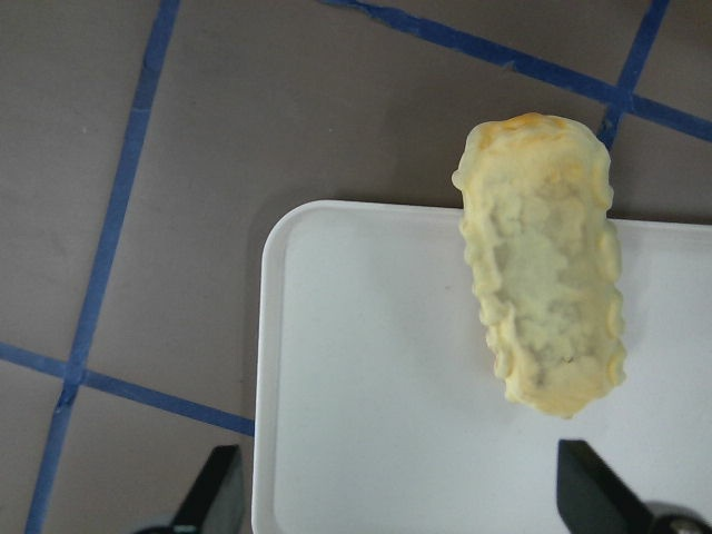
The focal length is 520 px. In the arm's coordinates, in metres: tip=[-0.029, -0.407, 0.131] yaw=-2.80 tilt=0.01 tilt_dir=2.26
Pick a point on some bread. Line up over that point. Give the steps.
Bread: pixel (545, 267)
Where the gripper would land: (379, 342)
Offset right in the image ≈ 0.074 m
Offset up in the image ≈ 0.046 m
Image right, in the arm's axes = (cos(yaw), sin(yaw)) = (cos(-2.80), sin(-2.80)) = (-0.942, -0.335)
Image up, in the arm's axes = (-sin(yaw), cos(yaw)) = (0.335, -0.942)
Move = offset right × image right + offset up × image up = 0.074 × (-0.942, -0.335) + 0.046 × (0.335, -0.942) = (-0.054, -0.068) m
Goal = tip + move = (-0.029, -0.407) + (-0.054, -0.068) = (-0.083, -0.475) m
Length of the move = √((-0.054)² + (-0.068)²) = 0.087 m
Lined up already (within 0.02 m)? 0.087 ≥ 0.02, so no
